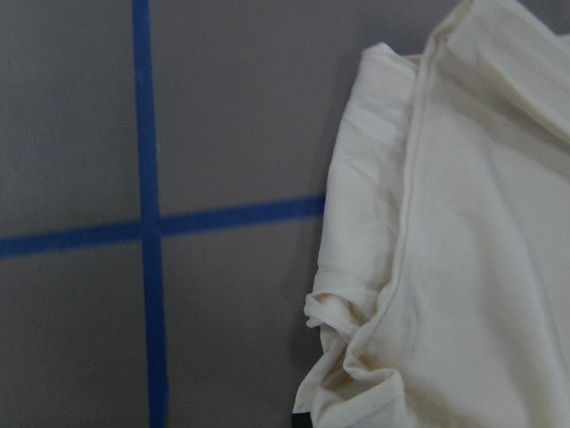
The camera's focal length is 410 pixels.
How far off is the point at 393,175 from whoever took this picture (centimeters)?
20.9 centimeters
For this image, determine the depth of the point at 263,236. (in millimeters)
212 millimeters
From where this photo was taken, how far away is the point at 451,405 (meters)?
0.187 meters
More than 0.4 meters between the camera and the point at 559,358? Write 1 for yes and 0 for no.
0
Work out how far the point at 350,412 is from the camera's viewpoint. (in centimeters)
18.4 centimeters
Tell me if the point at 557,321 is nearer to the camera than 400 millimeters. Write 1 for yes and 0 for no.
1
